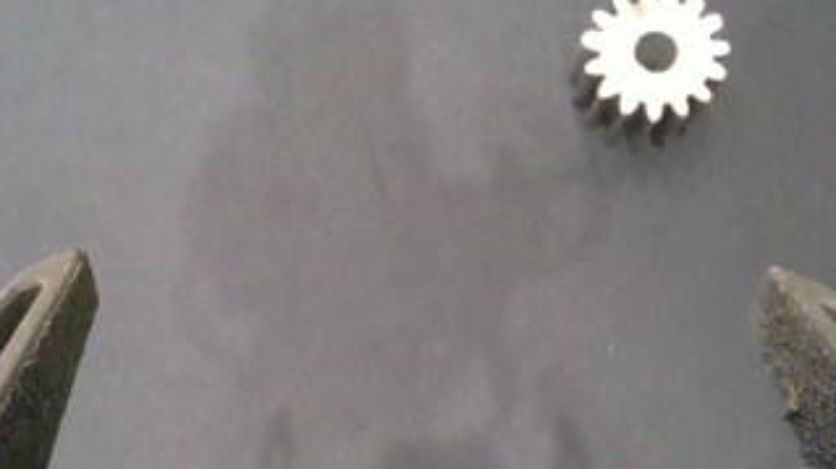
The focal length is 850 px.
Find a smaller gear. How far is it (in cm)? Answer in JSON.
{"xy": [648, 74], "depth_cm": 30.3}
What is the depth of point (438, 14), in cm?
34.3
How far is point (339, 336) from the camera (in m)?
0.330
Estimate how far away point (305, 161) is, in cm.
33.9
